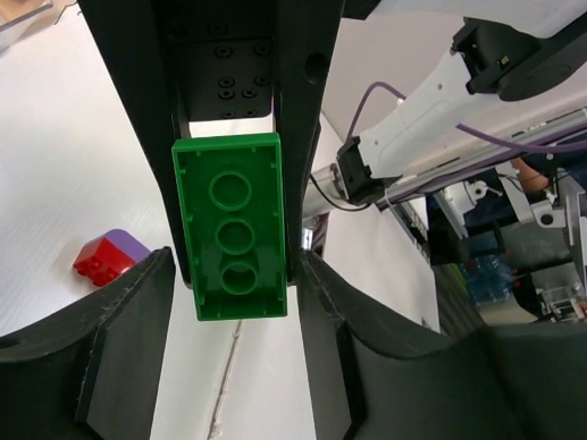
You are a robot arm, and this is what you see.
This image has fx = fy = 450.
A person stands opposite the camera, facing it. Is 'reach left from the red lego at (101, 261)' the right advice for getting the long dark green lego at (227, 175)? yes
To make the long dark green lego at (227, 175) bump the purple lego at (116, 237) by a sideways shove, should the shove go leftward or rightward, as the camera sees it? leftward
If the gripper must avoid moving toward the red lego at (101, 261), should it shift left or right in the camera image? right
If you stood in front of the camera, facing it, which way, right or left, would you turn your head to look straight at the purple lego at (116, 237)? right
